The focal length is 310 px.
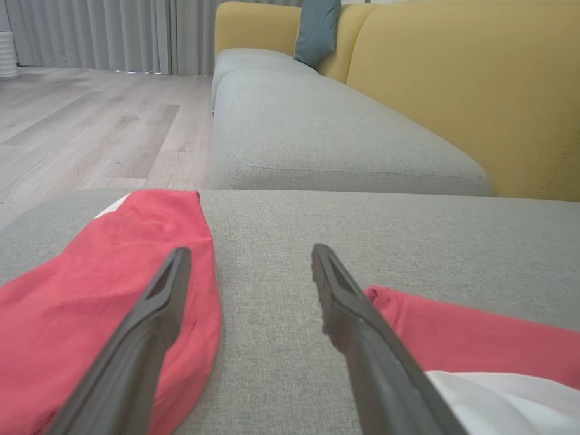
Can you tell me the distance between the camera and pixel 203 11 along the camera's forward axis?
120.89 inches

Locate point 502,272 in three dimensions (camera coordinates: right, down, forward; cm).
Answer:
(18.4, 4.9, 28.8)

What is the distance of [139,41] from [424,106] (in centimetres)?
319.3

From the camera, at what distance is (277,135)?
2.065ft

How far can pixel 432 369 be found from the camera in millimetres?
173

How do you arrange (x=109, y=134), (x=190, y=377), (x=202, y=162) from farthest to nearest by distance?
(x=109, y=134) → (x=202, y=162) → (x=190, y=377)

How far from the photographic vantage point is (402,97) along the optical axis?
3.515ft

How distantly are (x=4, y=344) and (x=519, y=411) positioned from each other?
24.0 centimetres

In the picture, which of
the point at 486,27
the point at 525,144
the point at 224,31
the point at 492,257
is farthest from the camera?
the point at 224,31

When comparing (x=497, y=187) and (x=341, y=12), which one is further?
(x=341, y=12)

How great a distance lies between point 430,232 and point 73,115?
82.13 inches

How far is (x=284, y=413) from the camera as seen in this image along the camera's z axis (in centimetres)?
16.1

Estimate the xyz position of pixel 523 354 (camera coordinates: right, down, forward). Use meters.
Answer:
(0.132, 0.078, 0.185)

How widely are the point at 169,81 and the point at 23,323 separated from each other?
3214mm

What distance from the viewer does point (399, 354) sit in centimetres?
6.7

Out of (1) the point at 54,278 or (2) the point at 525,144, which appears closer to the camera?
(1) the point at 54,278

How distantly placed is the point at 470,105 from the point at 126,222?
847mm

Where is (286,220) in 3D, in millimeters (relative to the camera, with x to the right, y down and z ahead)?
(-4, 4, 325)

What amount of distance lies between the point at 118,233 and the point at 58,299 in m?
0.064

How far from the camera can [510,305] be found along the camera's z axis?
25.4cm

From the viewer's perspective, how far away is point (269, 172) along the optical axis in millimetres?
557

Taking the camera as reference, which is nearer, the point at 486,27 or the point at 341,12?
the point at 486,27

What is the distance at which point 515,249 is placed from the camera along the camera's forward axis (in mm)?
326
